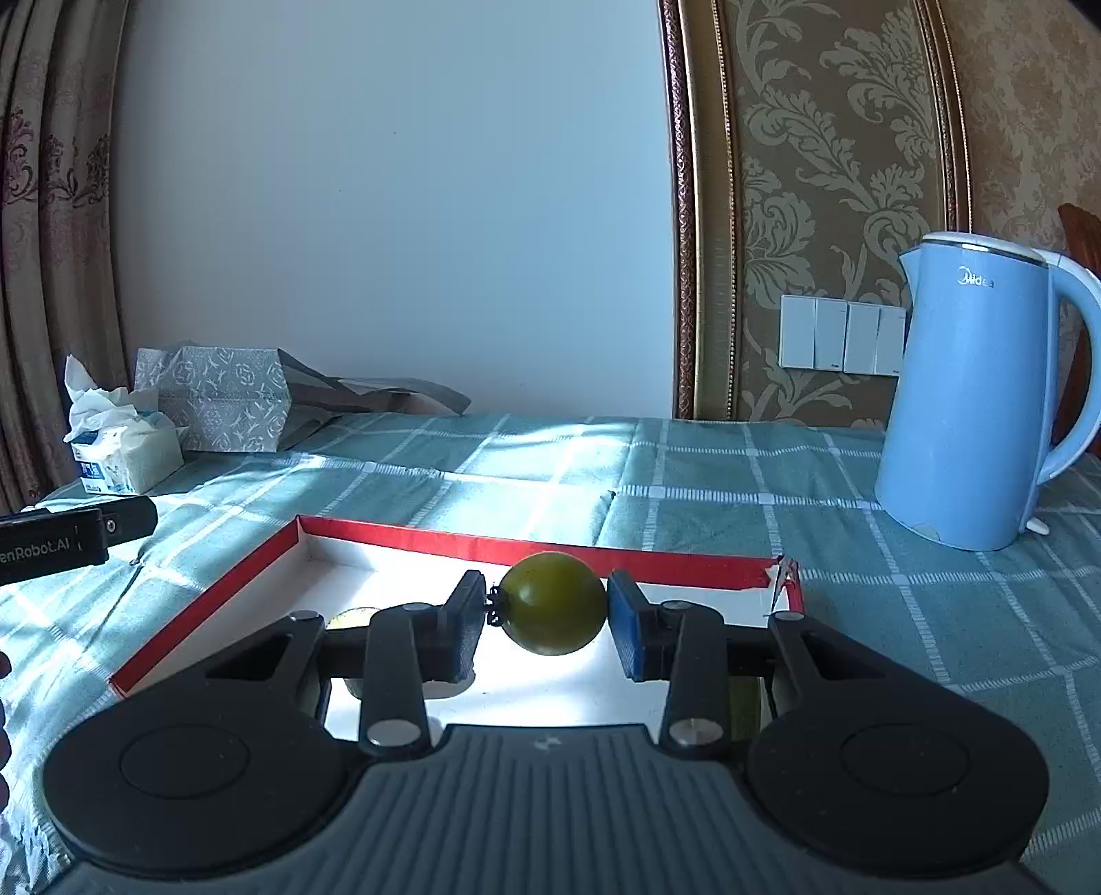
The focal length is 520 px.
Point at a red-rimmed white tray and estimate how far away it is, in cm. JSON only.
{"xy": [482, 548], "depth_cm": 29.5}
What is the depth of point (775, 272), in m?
0.54
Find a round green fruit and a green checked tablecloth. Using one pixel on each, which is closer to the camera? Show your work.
Round green fruit: pixel (551, 603), depth ~ 12.7 cm
Green checked tablecloth: pixel (687, 476), depth ~ 43.4 cm
Comparison: 12.7 < 43.4
Closer: round green fruit
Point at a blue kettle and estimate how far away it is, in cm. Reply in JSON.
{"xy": [976, 400], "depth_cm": 27.0}
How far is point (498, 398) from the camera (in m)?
0.75
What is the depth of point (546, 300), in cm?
67.9
